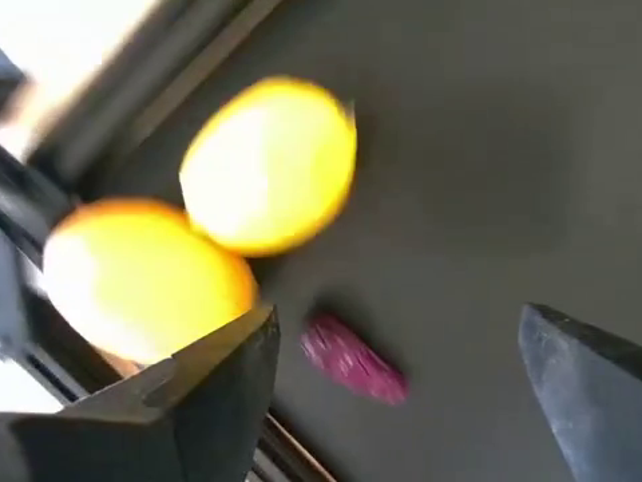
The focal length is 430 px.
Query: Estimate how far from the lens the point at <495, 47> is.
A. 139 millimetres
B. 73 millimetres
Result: A.
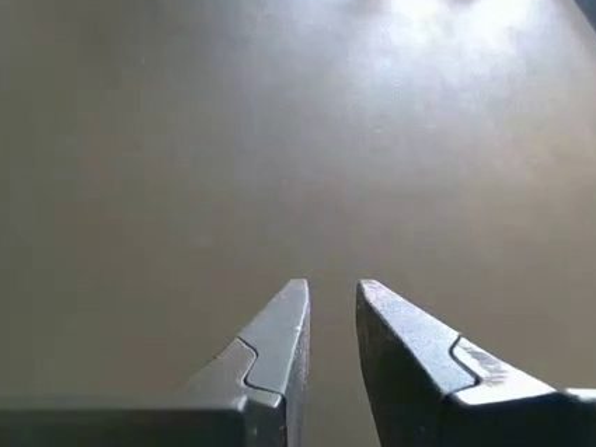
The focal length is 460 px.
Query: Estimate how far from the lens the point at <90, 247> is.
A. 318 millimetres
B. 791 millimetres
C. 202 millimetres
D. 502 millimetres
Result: C.
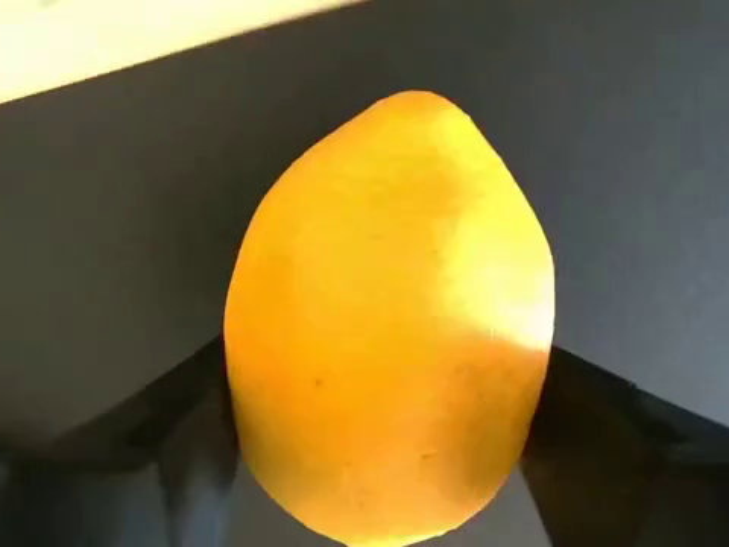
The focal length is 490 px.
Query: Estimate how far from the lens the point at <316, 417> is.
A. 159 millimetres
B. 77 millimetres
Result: B.
